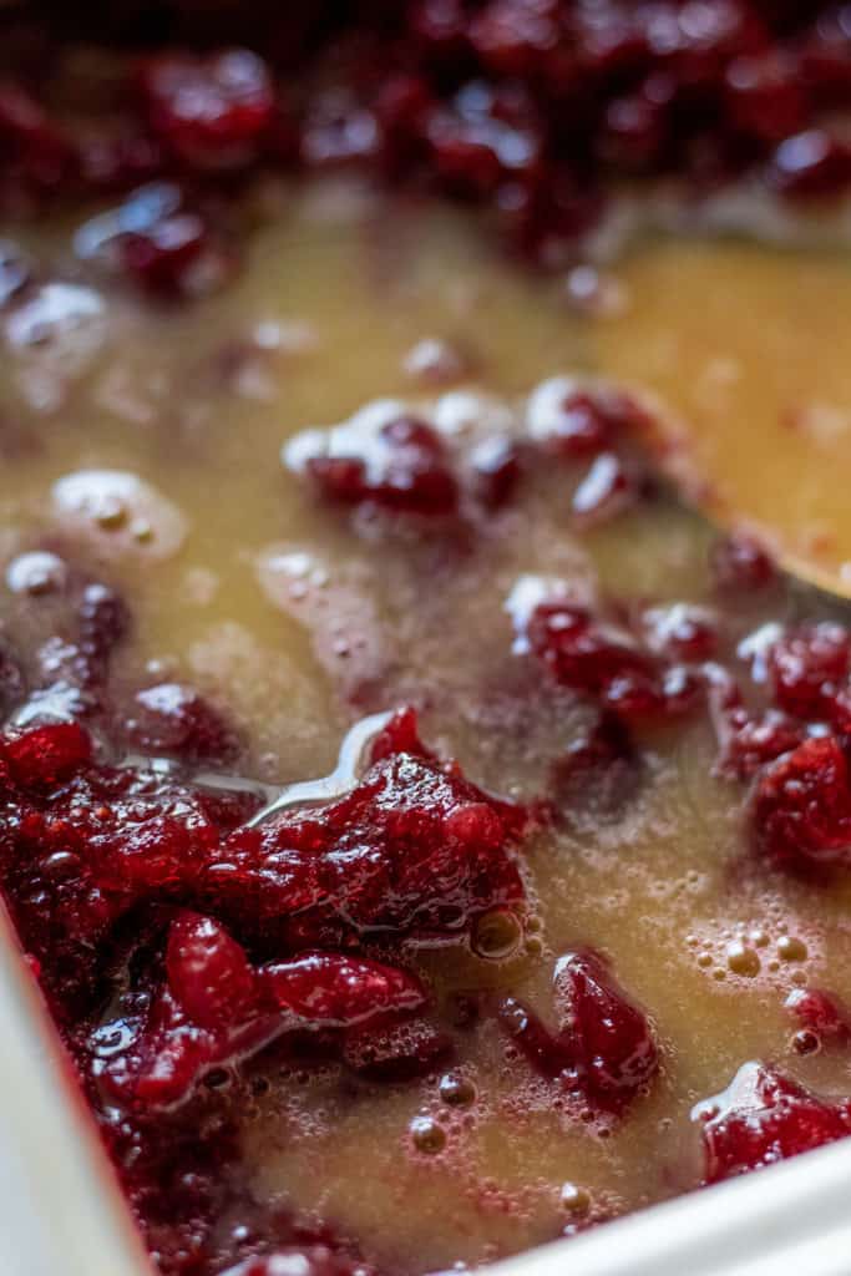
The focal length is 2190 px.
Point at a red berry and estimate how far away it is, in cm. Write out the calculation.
Pixel: (603, 1031)
Edge pixels: (571, 953), (631, 1099)
Apparent span = √((631 − 571)² + (1099 − 953)²) = 158 px
Real span ≈ 1.6 cm
Depth = focal length × real span ÷ apparent span = 2190 × 1.6 ÷ 158 = 22.2 cm
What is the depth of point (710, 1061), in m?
0.225
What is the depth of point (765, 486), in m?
0.276
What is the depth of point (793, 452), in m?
0.280
